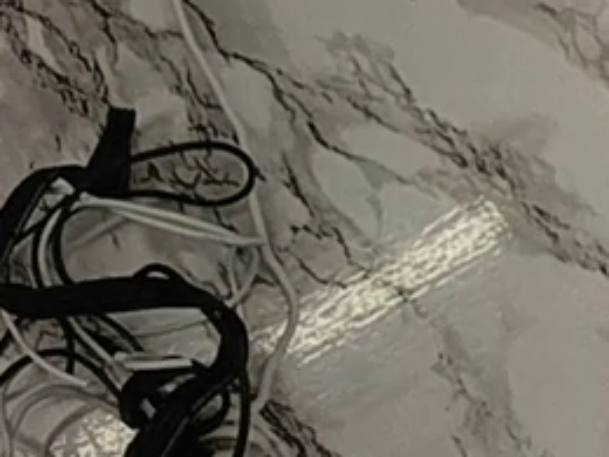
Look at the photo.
Operator: Let me know the depth of the spot at pixel (45, 256). Report lengths in cm.
Robot: 21.3
Operator: Tell me the distance between the camera and the spot at pixel (279, 120). Report lengths in cm.
Robot: 22.9
Operator: What is the distance between the camera and the spot at pixel (272, 48) in cm?
Robot: 23.3
Operator: depth from camera for the spot at pixel (600, 104)
Report lengths in cm.
Robot: 23.6
